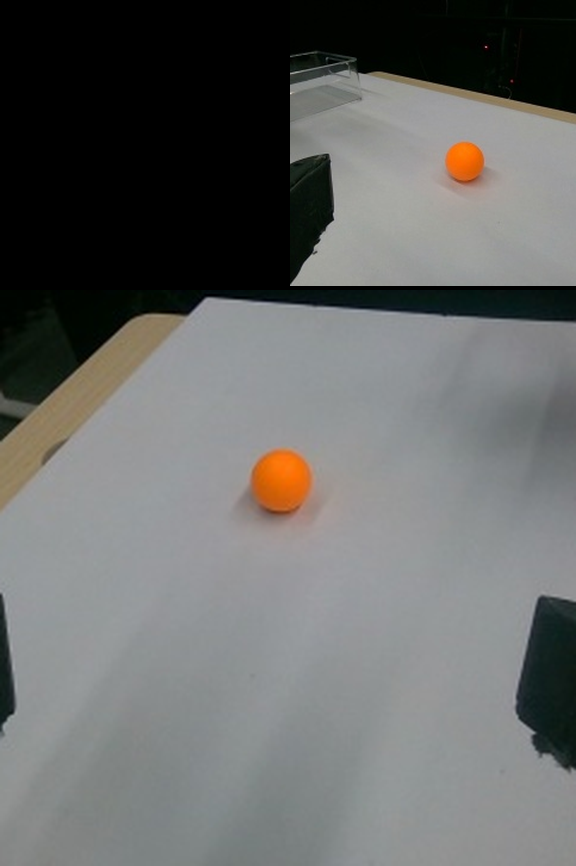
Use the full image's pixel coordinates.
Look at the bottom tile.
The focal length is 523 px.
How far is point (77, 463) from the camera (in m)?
0.45
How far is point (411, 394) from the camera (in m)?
0.42
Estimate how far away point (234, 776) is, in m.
0.26
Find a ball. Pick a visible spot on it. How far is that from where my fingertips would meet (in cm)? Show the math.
Where the fingertips would meet: pixel (263, 612), depth ≈ 11.4 cm
Ball: pixel (282, 480), depth ≈ 33.3 cm
Ahead = object depth - fingertip depth = 33.3 - 11.4 = 21.9 cm
Right of the fingertips ≈ 3.1 cm
Down from the fingertips ≈ -7.0 cm
Total distance = sqrt(ahead^2 + right^2 + down^2) = sqrt(21.9^2 + 3.1^2 + (-7.0)^2) = 23.2 cm
